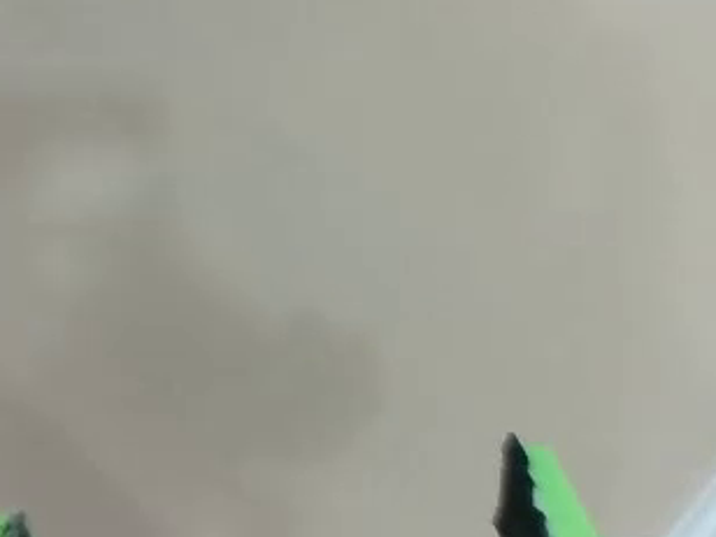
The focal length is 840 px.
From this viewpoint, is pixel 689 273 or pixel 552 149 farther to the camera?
pixel 689 273

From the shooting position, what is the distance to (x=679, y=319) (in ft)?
1.067

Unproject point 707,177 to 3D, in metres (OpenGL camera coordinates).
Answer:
(0.143, 0.036, -0.323)

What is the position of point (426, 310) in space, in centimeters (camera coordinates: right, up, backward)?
(2.3, -1.4, -27.8)

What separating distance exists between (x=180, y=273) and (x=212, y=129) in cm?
4.4

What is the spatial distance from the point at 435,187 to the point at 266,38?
2.87 inches

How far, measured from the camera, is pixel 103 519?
9.55 inches

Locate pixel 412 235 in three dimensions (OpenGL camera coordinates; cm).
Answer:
(1.8, 1.0, -27.3)

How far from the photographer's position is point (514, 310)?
0.958ft

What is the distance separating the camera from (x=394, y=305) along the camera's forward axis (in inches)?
10.75

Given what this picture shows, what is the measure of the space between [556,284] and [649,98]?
0.266ft

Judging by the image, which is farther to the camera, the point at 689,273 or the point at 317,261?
the point at 689,273

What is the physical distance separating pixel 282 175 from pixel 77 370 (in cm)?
8.5

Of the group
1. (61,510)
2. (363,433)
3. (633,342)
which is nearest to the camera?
(61,510)

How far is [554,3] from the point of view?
28.6 cm

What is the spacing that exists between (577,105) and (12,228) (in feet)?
0.641

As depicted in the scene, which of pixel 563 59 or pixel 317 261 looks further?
pixel 563 59

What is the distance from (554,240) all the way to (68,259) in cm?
16.5

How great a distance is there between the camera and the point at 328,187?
0.851 feet

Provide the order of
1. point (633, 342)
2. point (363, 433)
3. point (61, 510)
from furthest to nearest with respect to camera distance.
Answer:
1. point (633, 342)
2. point (363, 433)
3. point (61, 510)

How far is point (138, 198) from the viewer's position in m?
0.237

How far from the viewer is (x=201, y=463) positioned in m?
0.253

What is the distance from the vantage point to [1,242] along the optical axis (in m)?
0.223
